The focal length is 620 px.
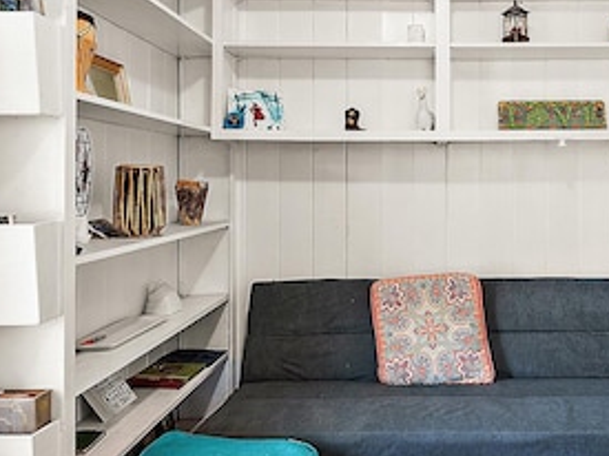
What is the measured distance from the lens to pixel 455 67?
2787mm

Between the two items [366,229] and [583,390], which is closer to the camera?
[583,390]

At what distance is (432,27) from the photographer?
9.17 feet

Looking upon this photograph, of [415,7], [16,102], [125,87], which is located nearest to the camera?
[16,102]

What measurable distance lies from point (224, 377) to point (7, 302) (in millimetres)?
1666

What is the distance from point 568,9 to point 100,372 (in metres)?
2.38

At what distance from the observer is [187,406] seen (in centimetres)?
304

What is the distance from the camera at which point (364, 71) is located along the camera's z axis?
9.41ft

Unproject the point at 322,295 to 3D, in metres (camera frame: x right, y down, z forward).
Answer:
(0.10, 0.29, 2.83)

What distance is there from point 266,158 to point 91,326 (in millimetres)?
1071

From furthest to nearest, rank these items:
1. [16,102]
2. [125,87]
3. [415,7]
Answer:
[415,7], [125,87], [16,102]

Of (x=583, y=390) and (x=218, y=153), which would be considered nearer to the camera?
(x=583, y=390)

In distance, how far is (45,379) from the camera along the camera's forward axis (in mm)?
1645

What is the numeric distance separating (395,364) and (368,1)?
5.37 ft

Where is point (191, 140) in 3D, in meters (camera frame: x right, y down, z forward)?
(-0.49, -0.42, 2.99)

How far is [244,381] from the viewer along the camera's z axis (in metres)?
2.79

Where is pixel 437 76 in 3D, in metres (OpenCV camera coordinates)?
(0.57, -0.65, 2.55)

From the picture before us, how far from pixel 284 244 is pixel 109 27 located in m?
1.20

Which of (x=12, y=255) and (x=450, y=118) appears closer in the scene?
(x=12, y=255)

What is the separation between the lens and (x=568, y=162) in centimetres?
272

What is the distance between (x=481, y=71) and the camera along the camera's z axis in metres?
2.75

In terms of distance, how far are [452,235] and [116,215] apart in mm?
1446

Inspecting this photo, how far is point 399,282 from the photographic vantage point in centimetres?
272
